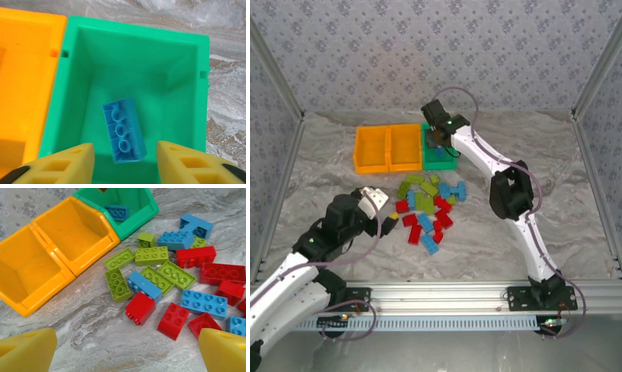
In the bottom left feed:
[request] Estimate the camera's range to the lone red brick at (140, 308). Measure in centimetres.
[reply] 23.4 cm
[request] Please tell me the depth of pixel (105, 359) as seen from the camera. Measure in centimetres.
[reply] 23.6 cm
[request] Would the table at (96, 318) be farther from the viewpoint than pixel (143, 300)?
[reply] yes
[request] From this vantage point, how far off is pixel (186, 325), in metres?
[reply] 0.235 m
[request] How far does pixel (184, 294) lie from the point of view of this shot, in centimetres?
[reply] 24.2 cm
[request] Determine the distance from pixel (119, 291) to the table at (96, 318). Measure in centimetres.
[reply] 6.5 cm
